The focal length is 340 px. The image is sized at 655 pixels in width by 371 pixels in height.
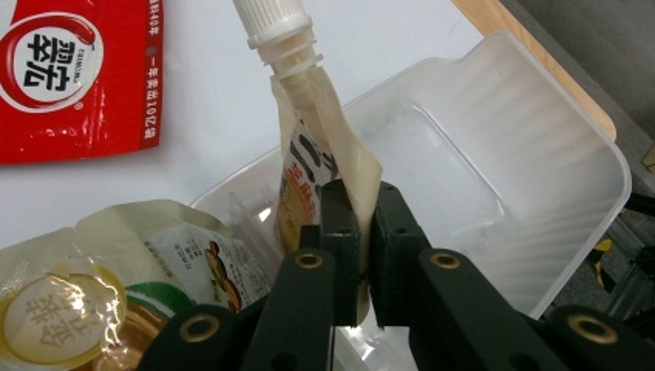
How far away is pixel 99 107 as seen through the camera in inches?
8.55

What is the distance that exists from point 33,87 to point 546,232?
1.170ft

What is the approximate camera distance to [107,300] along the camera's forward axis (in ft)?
0.263

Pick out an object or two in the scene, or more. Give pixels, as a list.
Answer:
- clear plastic tub (496, 172)
- cream spouted drink pouch (320, 164)

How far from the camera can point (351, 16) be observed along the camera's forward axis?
0.306m

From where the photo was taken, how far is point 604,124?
0.368m

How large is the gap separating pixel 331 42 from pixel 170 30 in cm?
13.0

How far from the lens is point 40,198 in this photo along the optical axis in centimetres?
20.2

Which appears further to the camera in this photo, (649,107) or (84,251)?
(649,107)

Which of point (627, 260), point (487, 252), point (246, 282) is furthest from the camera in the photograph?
point (627, 260)

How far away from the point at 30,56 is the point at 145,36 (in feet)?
0.246

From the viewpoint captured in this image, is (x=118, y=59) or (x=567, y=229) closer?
(x=567, y=229)

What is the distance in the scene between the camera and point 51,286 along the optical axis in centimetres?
7.8

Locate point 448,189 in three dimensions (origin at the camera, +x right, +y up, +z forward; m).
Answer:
(0.099, -0.003, 0.271)

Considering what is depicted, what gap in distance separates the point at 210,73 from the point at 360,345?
0.223 m

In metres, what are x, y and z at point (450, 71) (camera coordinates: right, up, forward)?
(0.092, 0.084, 0.246)

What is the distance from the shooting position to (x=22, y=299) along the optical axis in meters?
0.074

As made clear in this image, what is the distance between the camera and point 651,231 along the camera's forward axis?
3.625ft
